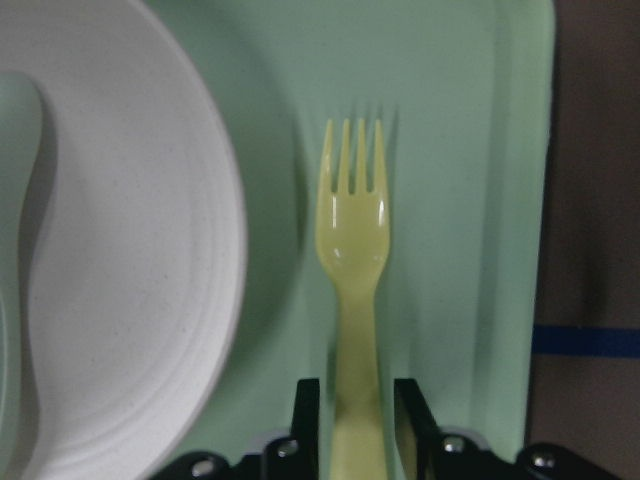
up/down in my cam frame to face the plate at (132, 255)

up

The plate at (132, 255) sits on which side of the fingers, left or right?

left

What lateral offset do the fingertips have to make up to be aligned with the grey-green spoon, in inches? A rough figure will do. Digits only. Use signs: + is right.

-5

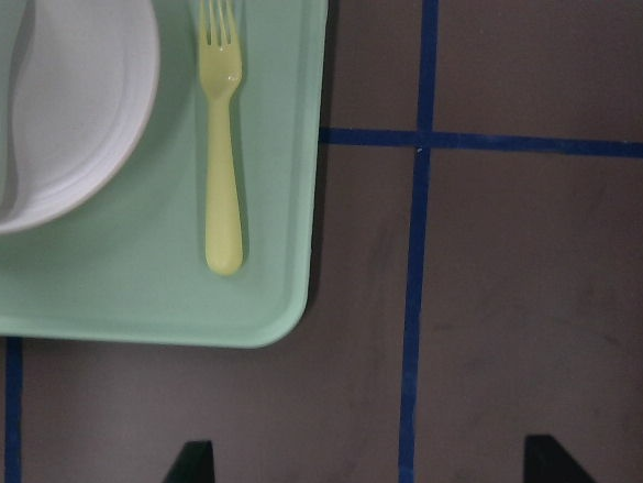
up/down in my cam frame to face the fork

up

The plate at (87, 66) sits on which side of the fingers, left or right?

left

What lateral offset do the fingertips have to make up to be aligned with the fork, in inches? A rough figure will do. Digits only. Positive means right.

-3

